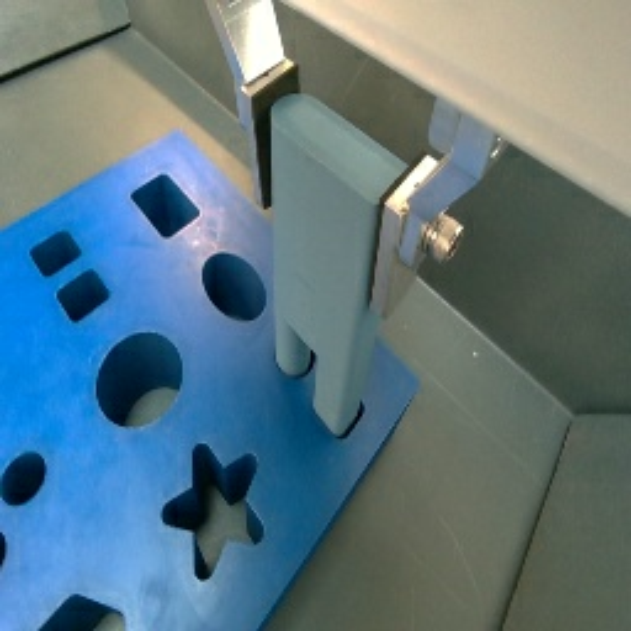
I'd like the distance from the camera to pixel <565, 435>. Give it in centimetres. 27.7 centimetres
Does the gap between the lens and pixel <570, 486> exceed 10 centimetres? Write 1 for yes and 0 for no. 1
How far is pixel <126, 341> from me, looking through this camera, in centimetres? 21.7 centimetres
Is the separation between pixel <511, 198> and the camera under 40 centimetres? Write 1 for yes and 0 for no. 1
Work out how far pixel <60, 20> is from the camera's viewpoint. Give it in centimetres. 40.1 centimetres
